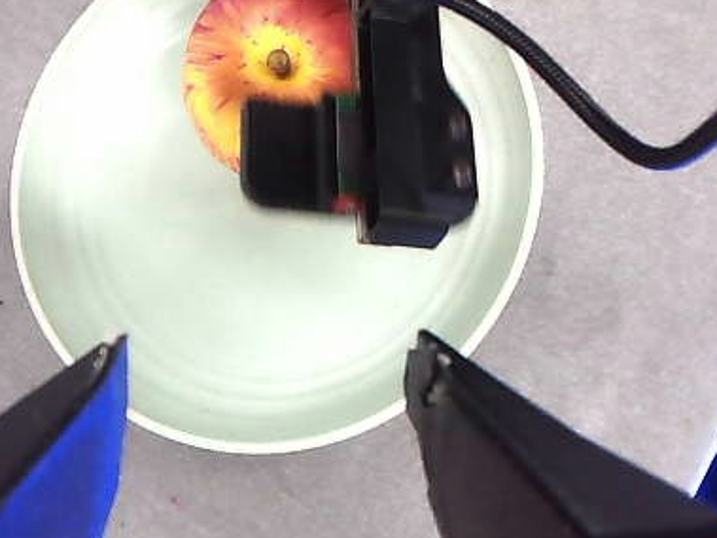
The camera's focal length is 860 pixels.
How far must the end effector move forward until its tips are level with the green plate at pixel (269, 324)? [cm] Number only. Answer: 16.7
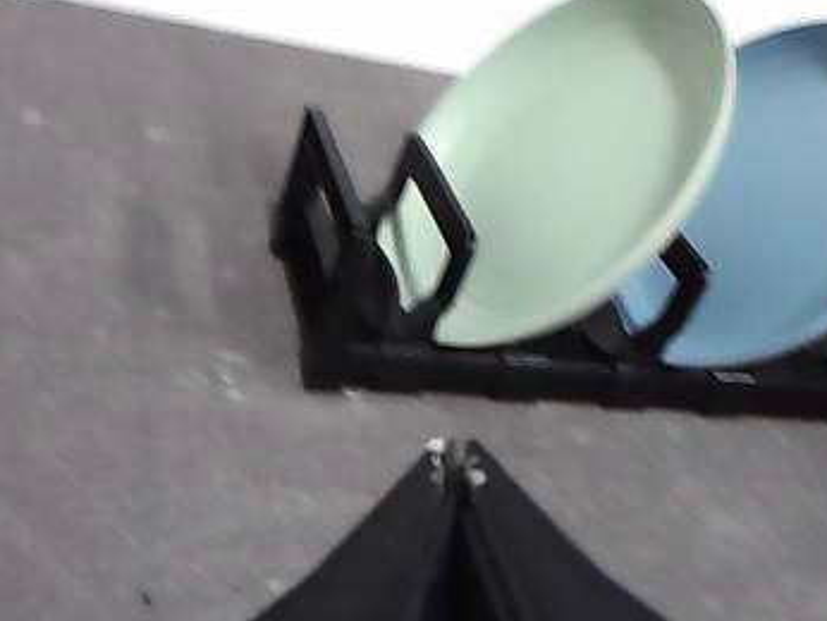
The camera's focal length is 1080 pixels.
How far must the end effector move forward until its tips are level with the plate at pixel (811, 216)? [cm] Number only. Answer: 37.9
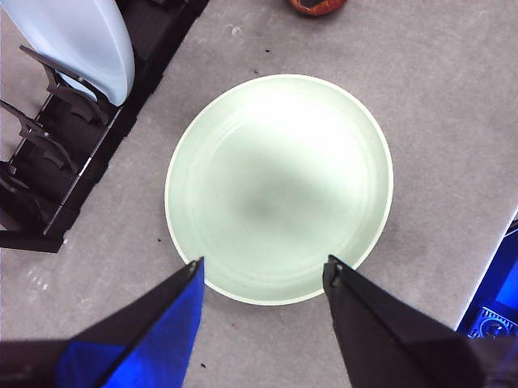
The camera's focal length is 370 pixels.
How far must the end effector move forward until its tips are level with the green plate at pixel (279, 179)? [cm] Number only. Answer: 20.6
